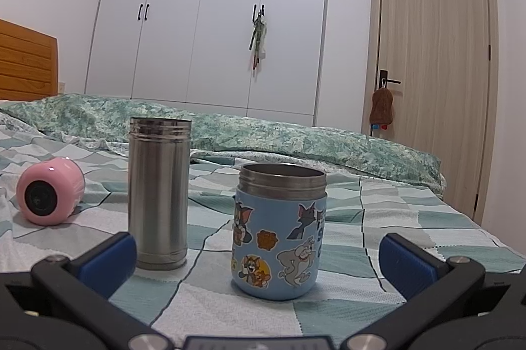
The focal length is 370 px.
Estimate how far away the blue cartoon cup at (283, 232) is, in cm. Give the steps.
Actual span ≈ 7.8 cm
Edge pixels: (233, 230), (323, 234)
Span in the image = √((323 - 233)² + (234 - 230)²) = 90 px
Distance = focal length · actual span / span in the image = 370 · 7.8 / 90 = 32.1 cm
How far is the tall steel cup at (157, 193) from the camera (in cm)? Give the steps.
Actual span ≈ 6.0 cm
Edge pixels: (127, 193), (188, 195)
Span in the image = √((188 - 127)² + (195 - 193)²) = 61 px
Distance = focal length · actual span / span in the image = 370 · 6.0 / 61 = 36.4 cm
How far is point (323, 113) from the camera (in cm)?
232.3
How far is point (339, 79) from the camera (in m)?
2.301
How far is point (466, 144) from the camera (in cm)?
217.8
